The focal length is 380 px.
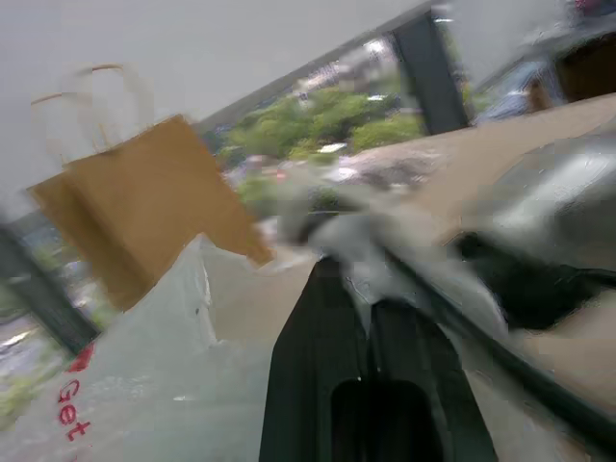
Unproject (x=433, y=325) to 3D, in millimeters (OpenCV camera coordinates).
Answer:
(22, 17, 68)

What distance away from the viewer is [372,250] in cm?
8.2

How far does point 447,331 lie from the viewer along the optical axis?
0.074 metres

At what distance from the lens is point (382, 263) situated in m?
0.079

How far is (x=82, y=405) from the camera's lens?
4.68 inches

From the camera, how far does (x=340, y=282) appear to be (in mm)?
74

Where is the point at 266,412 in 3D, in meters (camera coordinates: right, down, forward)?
(-0.007, 0.028, 0.059)

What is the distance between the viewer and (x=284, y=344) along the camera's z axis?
67 millimetres

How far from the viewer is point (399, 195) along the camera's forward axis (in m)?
0.492

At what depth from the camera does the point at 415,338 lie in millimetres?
64

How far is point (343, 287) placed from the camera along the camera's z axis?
73 millimetres
